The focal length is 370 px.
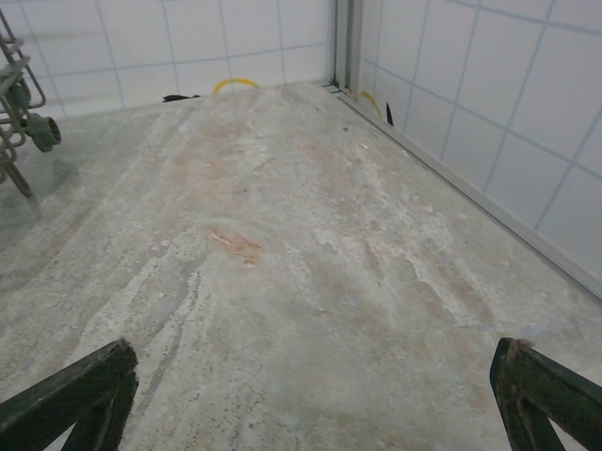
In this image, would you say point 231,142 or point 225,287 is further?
point 231,142

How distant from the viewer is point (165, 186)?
31.4cm

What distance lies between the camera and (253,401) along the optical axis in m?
0.171

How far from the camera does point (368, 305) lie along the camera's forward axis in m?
0.213

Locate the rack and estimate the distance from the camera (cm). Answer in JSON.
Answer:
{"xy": [19, 94], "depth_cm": 29.4}

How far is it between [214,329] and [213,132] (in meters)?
0.250

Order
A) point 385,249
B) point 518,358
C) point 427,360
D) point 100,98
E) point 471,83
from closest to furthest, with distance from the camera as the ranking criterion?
point 518,358
point 427,360
point 385,249
point 471,83
point 100,98

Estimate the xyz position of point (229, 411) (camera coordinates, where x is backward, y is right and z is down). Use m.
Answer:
(-0.168, -0.034, 0.085)

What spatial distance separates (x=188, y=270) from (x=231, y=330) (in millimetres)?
57

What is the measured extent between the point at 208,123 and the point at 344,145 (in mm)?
158

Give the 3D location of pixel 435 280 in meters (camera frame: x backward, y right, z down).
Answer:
(-0.226, 0.080, 0.034)

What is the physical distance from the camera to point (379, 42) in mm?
479

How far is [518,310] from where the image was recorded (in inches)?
8.18

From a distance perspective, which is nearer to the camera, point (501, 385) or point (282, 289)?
point (501, 385)

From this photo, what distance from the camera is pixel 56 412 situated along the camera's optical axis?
0.067 metres

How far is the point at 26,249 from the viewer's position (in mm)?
255

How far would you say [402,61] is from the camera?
446 mm

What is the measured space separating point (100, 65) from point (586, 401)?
54.8 centimetres
